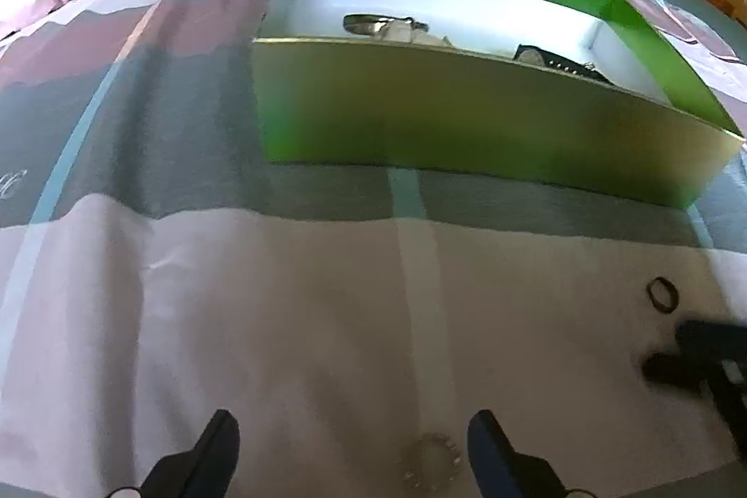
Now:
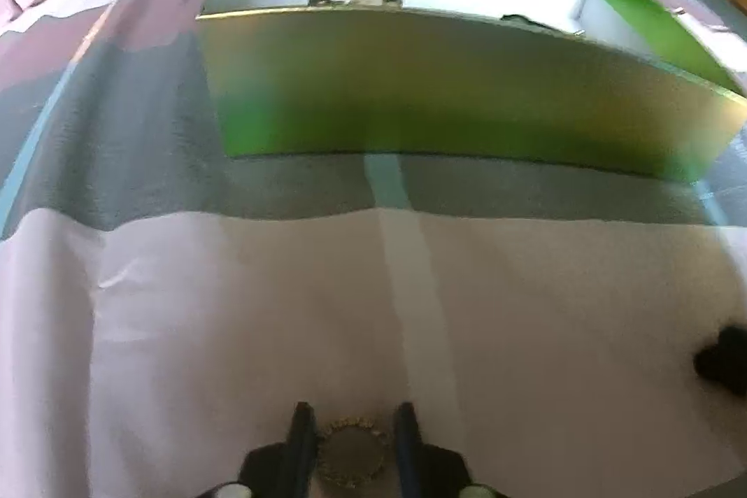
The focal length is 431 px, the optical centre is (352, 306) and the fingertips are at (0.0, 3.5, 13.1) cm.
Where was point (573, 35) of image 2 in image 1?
[581, 69]
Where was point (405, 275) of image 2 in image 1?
[417, 279]
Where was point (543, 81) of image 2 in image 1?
[550, 114]
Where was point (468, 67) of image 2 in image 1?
[483, 99]
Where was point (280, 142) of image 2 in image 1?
[315, 152]
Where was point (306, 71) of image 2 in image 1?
[341, 95]
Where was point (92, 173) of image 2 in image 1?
[142, 166]
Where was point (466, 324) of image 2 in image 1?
[468, 325]
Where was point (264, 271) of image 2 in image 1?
[295, 266]
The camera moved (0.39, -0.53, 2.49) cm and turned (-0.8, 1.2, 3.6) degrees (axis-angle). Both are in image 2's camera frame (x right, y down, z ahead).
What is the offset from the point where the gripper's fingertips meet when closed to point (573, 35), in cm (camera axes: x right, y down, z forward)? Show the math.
In image 1: (581, 69)
Lens distortion: too large to triangulate
Depth by eye ≈ 12.7 cm
Right of the camera ≈ 8.6 cm
Down from the camera ≈ -10.6 cm
Offset = (right, down, depth) - fingertips = (8.6, -10.6, 12.7) - (0.0, 3.5, 13.1) = (8.6, -14.1, -0.4) cm
Would closing now pinch that exact spot? no
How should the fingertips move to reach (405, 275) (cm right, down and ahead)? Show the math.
In image 1: (417, 279)
Lens distortion: small
Corrected for the turn = (417, 279) rotated by (0.8, -1.2, -3.6) degrees = (406, 269)
Parallax in y = 269 - 275 = -6 px, too small to triangulate
Depth by eye ≈ 15.9 cm
Right of the camera = (x - centre x) · depth / focal length = (405 - 352) · 15.9 / 431 = 2.0 cm
Down from the camera = (y - centre y) · depth / focal length = (275 - 306) · 15.9 / 431 = -1.1 cm
Offset = (right, down, depth) - fingertips = (2.0, -1.1, 15.9) - (0.0, 3.5, 13.1) = (2.0, -4.6, 2.8) cm
Would closing now pinch that exact spot? no
